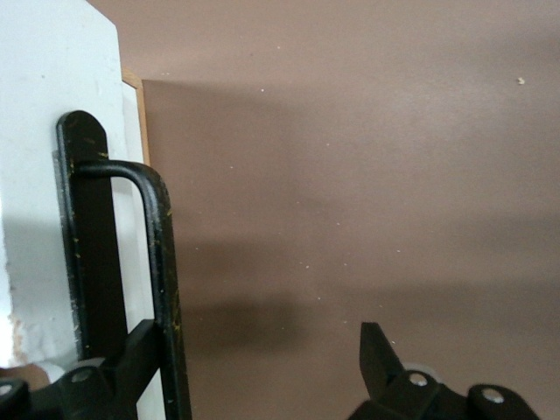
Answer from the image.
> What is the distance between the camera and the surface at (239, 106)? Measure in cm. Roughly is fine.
29
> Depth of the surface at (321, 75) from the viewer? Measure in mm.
282
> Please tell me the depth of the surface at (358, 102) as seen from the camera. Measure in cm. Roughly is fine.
28
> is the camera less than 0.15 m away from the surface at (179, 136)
no
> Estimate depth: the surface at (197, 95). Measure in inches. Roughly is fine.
11
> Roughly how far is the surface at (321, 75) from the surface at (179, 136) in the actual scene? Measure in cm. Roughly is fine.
13
